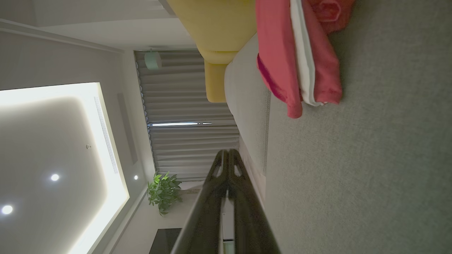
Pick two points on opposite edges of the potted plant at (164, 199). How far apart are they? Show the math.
Real size ≈ 74.9 cm
Edge pixels: (163, 175), (165, 214)
Apparent size = √((165 − 163)² + (214 − 175)²) = 39 px
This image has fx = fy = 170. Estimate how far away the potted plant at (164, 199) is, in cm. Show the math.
Depth = focal length × real size ÷ apparent size = 170 × 74.9 ÷ 39 = 326.5 cm
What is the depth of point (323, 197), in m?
0.185
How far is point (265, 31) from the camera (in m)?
0.209
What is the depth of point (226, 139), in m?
3.975
